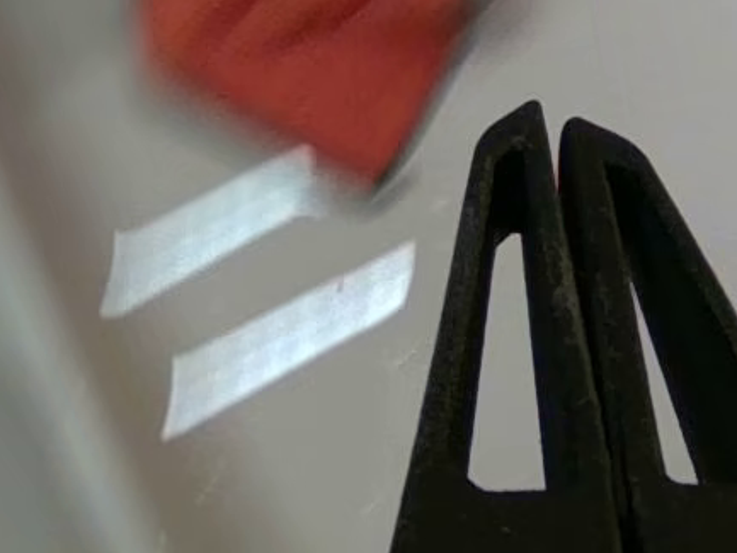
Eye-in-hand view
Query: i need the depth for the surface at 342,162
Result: I'd estimate 39.9 centimetres.
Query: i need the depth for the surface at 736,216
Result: I'd estimate 38.0 centimetres.
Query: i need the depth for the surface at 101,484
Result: I'd estimate 33.8 centimetres.
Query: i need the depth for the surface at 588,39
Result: I'd estimate 40.0 centimetres.
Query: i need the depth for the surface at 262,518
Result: I'd estimate 38.8 centimetres.
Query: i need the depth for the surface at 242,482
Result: I'd estimate 39.1 centimetres.
